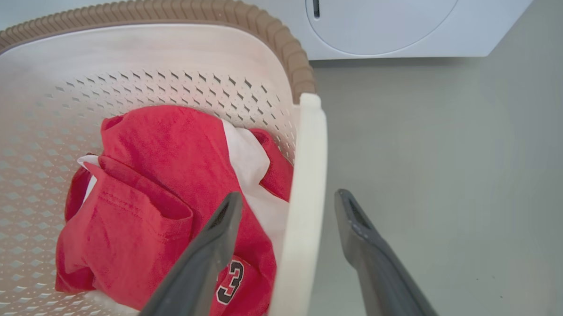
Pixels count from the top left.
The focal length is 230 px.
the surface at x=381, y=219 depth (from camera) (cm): 22.7
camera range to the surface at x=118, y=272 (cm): 17.4
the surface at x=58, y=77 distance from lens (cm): 20.0
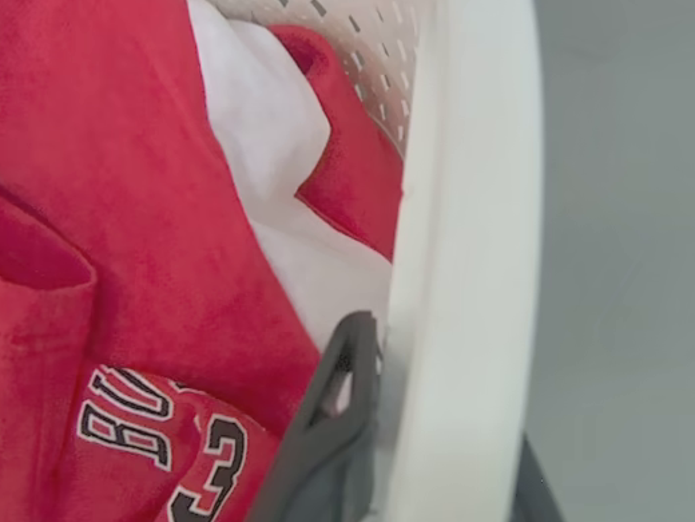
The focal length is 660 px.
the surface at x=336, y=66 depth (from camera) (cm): 16.5
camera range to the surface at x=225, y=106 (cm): 14.6
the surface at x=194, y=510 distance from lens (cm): 13.3
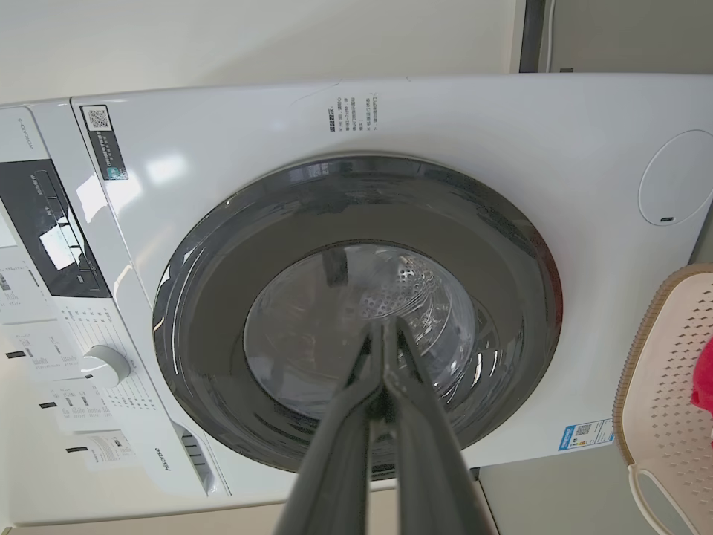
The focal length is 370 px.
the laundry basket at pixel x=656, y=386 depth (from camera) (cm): 44.6
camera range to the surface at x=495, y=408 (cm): 50.4
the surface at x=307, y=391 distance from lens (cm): 54.7
